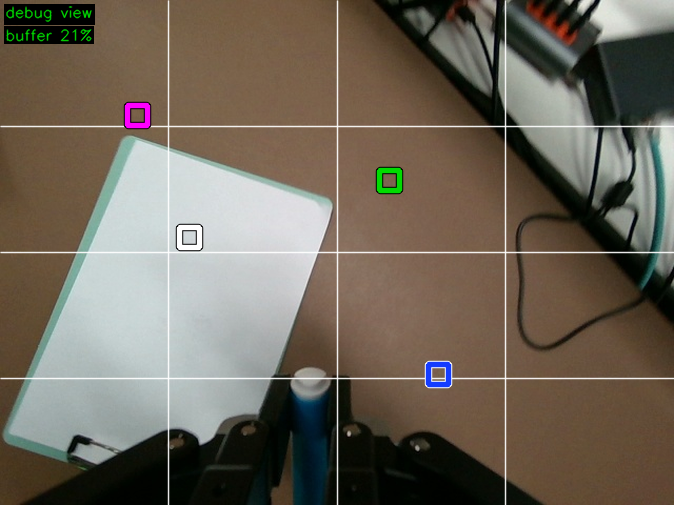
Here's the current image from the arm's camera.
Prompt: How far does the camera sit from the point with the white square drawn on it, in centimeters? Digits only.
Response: 39.4

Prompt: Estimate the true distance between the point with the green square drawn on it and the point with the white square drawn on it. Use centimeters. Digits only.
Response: 20.3

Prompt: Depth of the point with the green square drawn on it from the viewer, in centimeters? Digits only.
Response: 40.4

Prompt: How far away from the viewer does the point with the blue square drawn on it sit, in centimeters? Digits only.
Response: 38.4

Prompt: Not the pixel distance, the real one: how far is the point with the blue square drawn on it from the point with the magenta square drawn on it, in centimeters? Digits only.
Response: 39.1

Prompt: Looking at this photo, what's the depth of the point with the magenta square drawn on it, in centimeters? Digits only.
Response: 40.7

